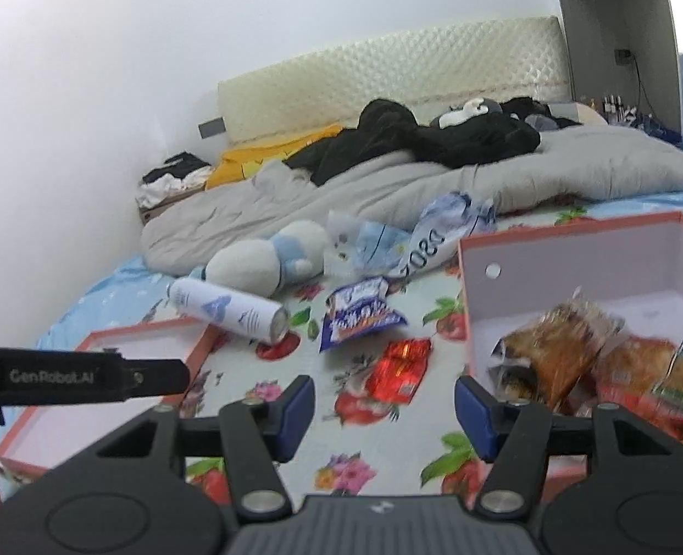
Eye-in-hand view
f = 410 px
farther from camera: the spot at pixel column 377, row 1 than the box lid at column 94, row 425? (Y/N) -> Y.
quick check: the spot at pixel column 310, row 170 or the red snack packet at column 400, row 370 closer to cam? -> The red snack packet at column 400, row 370.
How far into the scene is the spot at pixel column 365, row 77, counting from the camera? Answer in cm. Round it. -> Approximately 183 centimetres.
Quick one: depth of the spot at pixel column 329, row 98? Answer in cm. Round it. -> Approximately 189 centimetres.
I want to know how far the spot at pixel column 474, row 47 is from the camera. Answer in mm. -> Approximately 1672 millimetres.
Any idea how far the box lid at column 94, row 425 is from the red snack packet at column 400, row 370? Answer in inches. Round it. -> Approximately 17 inches.
